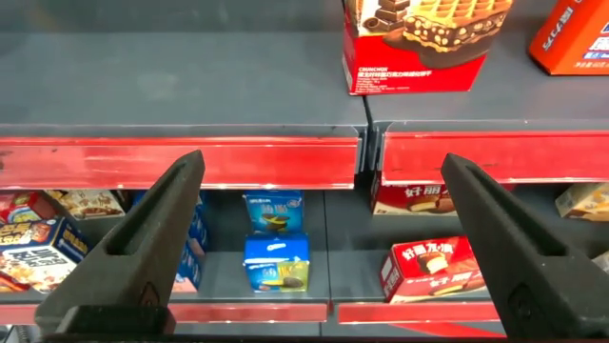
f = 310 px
- If you measured straight from the surface at x=343, y=84 to the surface at x=184, y=277 with a ruler, what would you get?
- about 41.5 cm
- If you measured straight from the surface at x=286, y=55 to the surface at x=514, y=293 with a ruler, what would you get?
- about 25.5 cm
- If you measured straight from the surface at x=542, y=172 to the surface at x=296, y=92 with a ruler, what would you get?
- about 19.6 cm
- Which is further into the scene, the surface at x=514, y=293 or the surface at x=184, y=277?
- the surface at x=184, y=277
- the depth at the surface at x=286, y=55?
- about 28.5 cm
- What depth does the camera see the surface at x=542, y=172 at?
- about 23.1 cm
- Tell me the distance from the camera to the surface at x=343, y=84.
- about 25.6 cm
- How far back from the lens is the surface at x=296, y=92?
- about 25.0 cm
